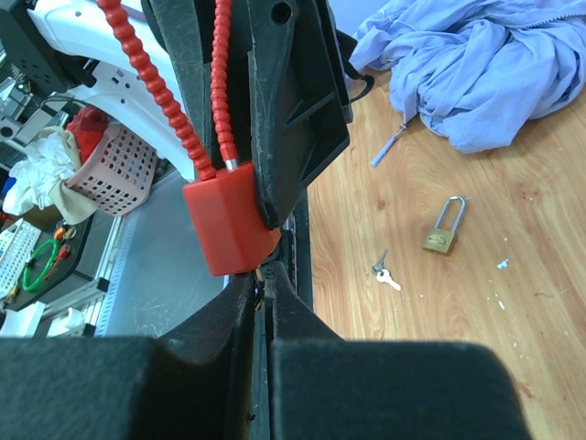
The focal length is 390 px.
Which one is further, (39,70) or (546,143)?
(546,143)

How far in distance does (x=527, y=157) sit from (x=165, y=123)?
1.378ft

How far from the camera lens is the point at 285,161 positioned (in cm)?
14.2

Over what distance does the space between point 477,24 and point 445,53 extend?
47mm

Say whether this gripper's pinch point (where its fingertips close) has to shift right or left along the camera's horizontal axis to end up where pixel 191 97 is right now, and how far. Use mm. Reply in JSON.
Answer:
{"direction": "left", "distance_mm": 30}

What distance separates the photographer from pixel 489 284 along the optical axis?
0.40 m

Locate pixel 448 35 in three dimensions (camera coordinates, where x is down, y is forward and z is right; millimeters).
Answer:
(-252, 540, 211)

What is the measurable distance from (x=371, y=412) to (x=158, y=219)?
3.043ft

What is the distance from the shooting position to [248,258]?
121mm

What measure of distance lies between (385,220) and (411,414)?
0.50 meters

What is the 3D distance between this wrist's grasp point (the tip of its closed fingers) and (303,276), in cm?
41.1

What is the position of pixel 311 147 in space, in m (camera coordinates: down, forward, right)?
(-0.033, 0.179, 0.008)

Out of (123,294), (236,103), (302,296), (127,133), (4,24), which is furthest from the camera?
(127,133)

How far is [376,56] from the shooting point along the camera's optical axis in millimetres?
624

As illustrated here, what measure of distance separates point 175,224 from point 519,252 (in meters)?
0.66

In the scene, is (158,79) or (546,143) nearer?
(158,79)

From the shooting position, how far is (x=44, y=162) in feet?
2.86

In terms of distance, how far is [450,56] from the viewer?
1.639 feet

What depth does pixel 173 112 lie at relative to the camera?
0.11m

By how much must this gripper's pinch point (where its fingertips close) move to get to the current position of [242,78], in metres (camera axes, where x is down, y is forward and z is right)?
(-0.075, 0.006, -0.009)

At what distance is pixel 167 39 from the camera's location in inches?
6.46

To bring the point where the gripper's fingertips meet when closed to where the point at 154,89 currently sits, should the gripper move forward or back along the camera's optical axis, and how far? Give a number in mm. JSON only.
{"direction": "back", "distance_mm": 45}

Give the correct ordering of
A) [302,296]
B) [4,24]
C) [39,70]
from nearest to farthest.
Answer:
[4,24] → [39,70] → [302,296]

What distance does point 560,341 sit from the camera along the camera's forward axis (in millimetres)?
338

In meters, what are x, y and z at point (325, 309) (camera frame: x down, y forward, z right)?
(0.113, 0.500, 0.041)

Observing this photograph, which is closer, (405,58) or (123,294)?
(405,58)

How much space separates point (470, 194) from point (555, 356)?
0.19 metres
